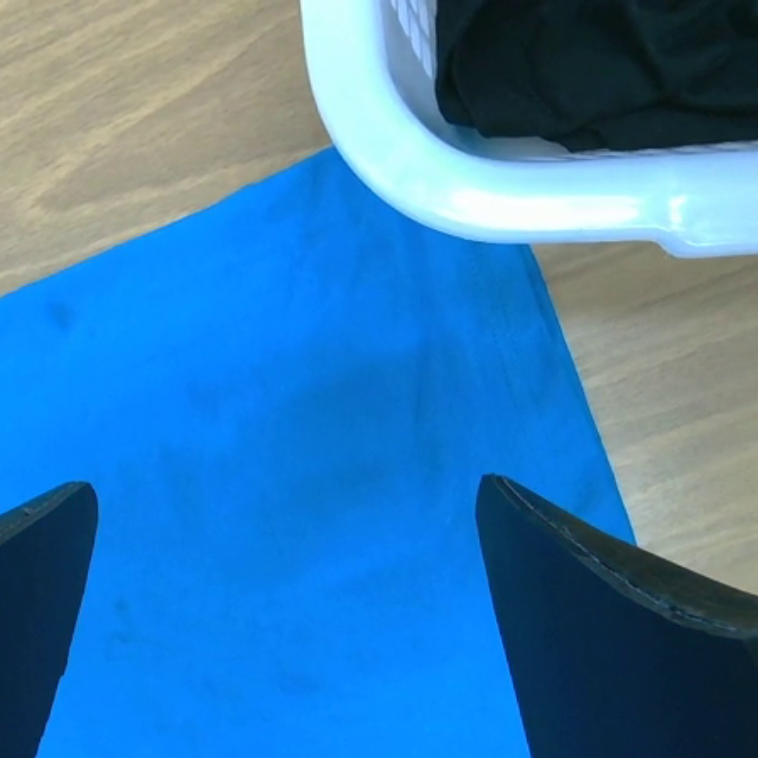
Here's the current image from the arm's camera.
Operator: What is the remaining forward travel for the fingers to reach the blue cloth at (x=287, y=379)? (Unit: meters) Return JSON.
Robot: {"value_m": 0.075}
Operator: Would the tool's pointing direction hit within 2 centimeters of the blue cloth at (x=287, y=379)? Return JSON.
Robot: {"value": false}
